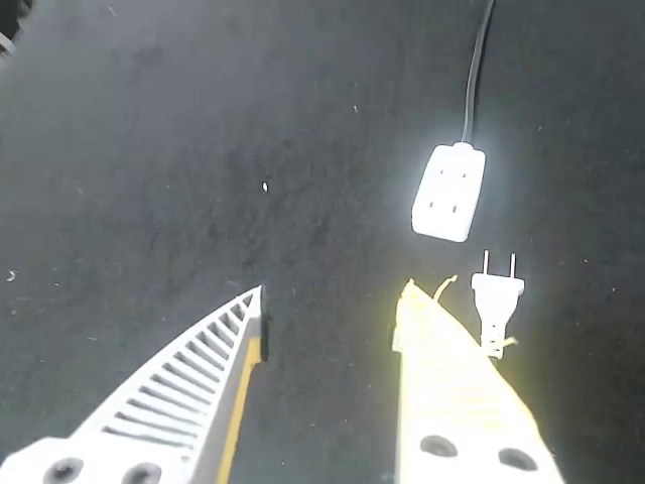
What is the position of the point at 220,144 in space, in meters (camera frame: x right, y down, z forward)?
(-0.062, -0.062, 0.315)

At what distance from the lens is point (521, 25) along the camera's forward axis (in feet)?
0.95

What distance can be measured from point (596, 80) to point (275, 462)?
26.8 cm

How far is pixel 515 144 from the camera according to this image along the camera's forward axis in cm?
25.5

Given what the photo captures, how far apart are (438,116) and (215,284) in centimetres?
16.7

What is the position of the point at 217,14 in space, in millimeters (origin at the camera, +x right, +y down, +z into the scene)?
(-76, -178, 372)

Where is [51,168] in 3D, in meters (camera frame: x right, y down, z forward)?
(-0.199, -0.051, 0.355)

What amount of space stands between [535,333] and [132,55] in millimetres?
361

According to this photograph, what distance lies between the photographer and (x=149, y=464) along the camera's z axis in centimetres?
7.0

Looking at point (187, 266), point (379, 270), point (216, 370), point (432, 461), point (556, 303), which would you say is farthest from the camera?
point (187, 266)

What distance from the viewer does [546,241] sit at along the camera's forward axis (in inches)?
9.01

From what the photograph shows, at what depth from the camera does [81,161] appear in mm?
349

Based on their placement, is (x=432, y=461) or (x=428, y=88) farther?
(x=428, y=88)

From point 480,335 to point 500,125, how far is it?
0.399ft

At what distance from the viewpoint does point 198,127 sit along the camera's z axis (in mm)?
327

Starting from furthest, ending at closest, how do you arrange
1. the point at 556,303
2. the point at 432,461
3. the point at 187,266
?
1. the point at 187,266
2. the point at 556,303
3. the point at 432,461

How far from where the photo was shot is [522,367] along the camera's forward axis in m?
0.21

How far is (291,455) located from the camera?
22.3 cm

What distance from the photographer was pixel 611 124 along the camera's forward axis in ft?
0.81

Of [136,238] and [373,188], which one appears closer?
[373,188]

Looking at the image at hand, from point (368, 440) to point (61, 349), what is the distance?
7.69 inches

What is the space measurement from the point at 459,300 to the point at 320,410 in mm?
87

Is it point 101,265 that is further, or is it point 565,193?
point 101,265
